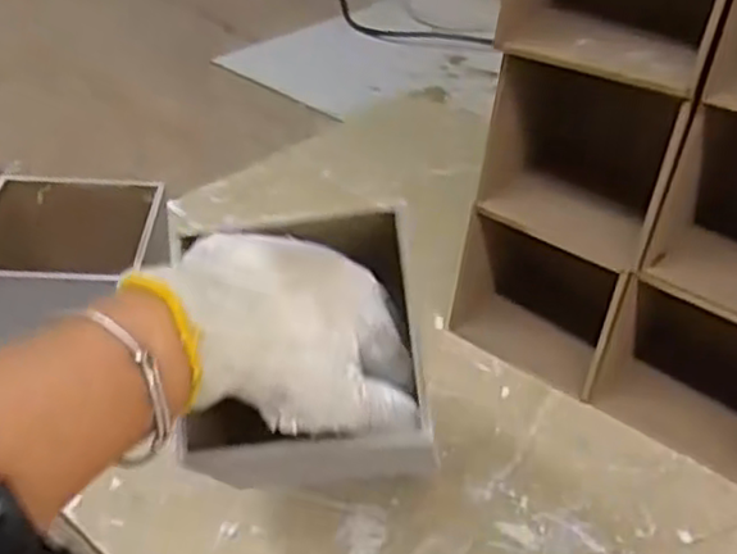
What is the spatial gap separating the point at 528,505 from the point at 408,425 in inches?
7.07

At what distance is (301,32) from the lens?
1131mm

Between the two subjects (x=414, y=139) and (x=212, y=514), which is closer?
(x=212, y=514)

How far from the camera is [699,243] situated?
0.544m

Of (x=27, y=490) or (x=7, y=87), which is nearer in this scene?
(x=27, y=490)

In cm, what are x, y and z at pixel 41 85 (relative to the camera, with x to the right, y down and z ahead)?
(-36.5, -21.4, 93.4)

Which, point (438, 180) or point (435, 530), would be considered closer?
point (435, 530)

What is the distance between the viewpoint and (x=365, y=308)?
37.1cm

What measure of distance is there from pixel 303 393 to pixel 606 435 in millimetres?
293

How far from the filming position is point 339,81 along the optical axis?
3.291 ft

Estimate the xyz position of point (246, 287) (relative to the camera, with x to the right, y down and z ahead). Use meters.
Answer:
(-0.049, 0.004, 0.338)

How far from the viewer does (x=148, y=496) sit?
19.23 inches

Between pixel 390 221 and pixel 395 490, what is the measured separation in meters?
0.199

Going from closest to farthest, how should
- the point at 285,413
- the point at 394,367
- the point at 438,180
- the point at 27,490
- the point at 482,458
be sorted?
the point at 27,490, the point at 285,413, the point at 394,367, the point at 482,458, the point at 438,180

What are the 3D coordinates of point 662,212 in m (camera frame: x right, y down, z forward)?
(0.166, -0.037, 0.495)

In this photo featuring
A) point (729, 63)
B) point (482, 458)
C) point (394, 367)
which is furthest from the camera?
point (482, 458)

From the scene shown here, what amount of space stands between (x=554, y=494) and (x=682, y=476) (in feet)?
0.277

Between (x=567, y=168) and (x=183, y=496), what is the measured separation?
1.057ft

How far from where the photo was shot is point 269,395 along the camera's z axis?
335mm

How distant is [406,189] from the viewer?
791 mm

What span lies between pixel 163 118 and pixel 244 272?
607 mm

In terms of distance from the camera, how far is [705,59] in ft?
1.438

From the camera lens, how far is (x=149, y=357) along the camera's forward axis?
0.300m
